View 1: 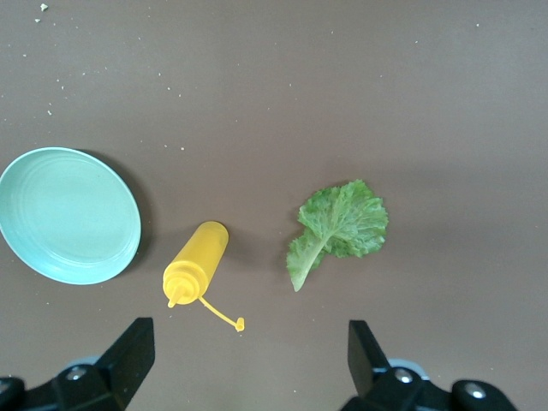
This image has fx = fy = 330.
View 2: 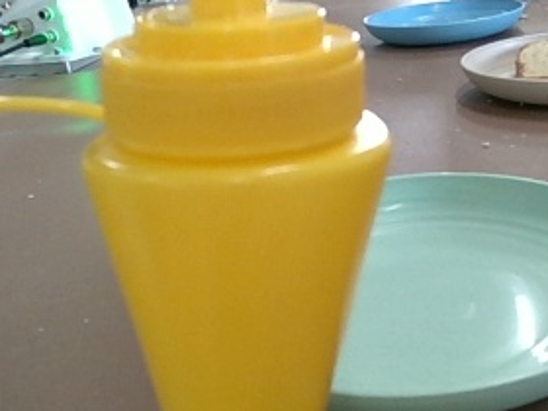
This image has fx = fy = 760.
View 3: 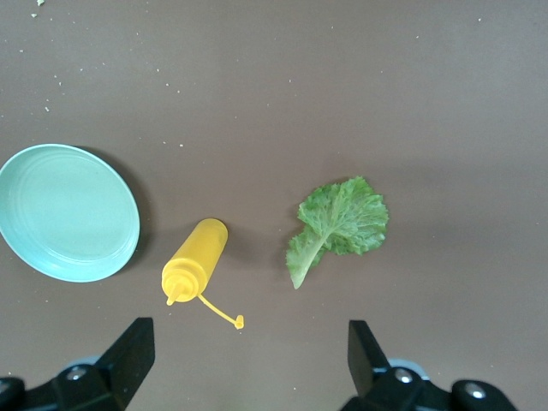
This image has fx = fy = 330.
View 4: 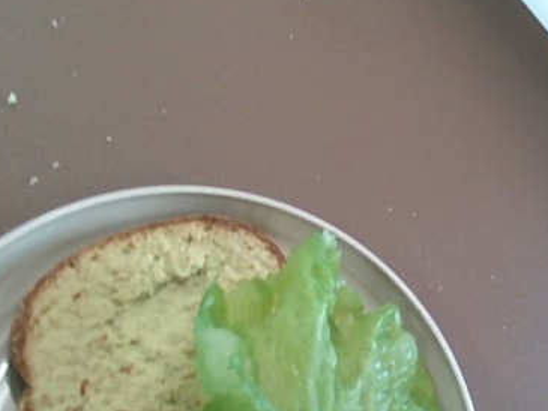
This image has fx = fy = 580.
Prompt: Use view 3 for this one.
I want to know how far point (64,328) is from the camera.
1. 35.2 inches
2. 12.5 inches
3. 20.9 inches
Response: 3. 20.9 inches

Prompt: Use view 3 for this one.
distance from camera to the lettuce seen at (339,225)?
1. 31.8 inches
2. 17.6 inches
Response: 2. 17.6 inches

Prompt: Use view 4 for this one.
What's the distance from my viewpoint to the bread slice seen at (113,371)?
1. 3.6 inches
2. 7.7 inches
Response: 2. 7.7 inches

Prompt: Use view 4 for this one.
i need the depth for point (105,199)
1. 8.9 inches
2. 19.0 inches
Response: 1. 8.9 inches

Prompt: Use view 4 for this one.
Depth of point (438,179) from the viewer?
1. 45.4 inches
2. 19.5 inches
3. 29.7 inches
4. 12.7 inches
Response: 4. 12.7 inches

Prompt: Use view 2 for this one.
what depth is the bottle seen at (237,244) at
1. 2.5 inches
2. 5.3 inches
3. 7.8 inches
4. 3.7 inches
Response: 4. 3.7 inches

